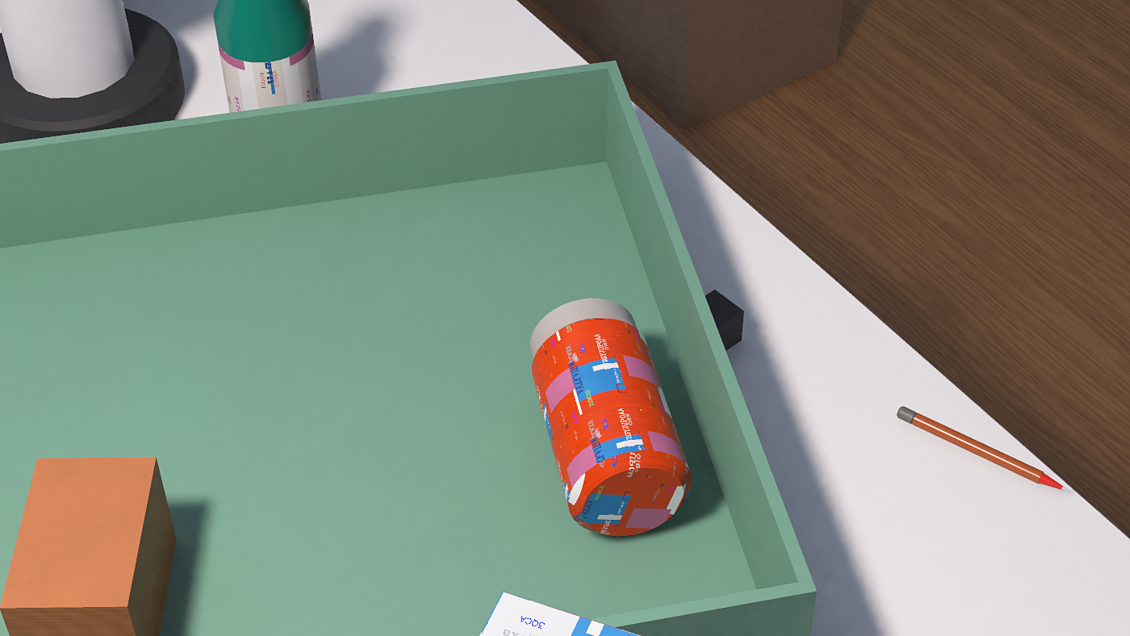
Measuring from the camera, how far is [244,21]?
3.493ft

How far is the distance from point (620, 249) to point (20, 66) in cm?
38.8

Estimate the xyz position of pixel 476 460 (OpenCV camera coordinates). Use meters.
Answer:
(-0.047, 0.075, 0.987)

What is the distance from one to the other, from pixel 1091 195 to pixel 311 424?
1312 millimetres

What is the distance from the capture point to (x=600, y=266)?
109.2cm

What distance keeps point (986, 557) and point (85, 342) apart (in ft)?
1.661

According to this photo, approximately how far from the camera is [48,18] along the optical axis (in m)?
1.116

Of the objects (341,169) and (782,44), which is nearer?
(341,169)

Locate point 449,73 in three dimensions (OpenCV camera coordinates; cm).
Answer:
(-7.6, -16.1, 122.9)

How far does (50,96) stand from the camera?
115.6 centimetres

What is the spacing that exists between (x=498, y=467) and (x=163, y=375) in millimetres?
199

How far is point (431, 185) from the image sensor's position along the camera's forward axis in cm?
114.3

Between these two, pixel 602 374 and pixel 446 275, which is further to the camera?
pixel 446 275

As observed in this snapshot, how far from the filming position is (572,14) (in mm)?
2279

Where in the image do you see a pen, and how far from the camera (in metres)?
(977,448), 0.986 metres

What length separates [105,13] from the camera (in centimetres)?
113.5

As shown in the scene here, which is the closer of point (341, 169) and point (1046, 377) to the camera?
point (341, 169)

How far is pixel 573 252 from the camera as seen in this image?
1101 mm
